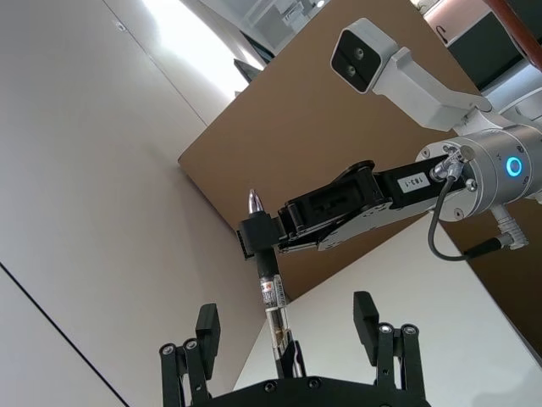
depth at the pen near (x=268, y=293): 18.7 centimeters
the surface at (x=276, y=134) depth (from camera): 84.7 centimeters
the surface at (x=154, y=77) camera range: 126.6 centimeters
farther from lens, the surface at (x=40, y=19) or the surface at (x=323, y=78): the surface at (x=40, y=19)
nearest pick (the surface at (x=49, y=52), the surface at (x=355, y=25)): the surface at (x=355, y=25)
